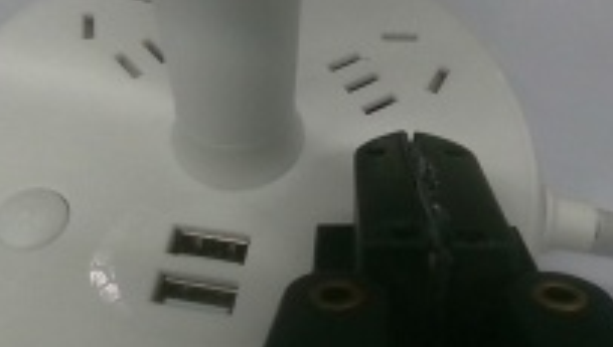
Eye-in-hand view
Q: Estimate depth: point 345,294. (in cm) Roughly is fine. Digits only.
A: 7
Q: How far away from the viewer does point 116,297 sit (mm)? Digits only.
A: 107
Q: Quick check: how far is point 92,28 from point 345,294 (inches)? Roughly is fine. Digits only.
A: 4
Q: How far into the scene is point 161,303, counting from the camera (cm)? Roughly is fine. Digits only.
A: 11
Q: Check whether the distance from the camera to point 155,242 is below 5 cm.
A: no
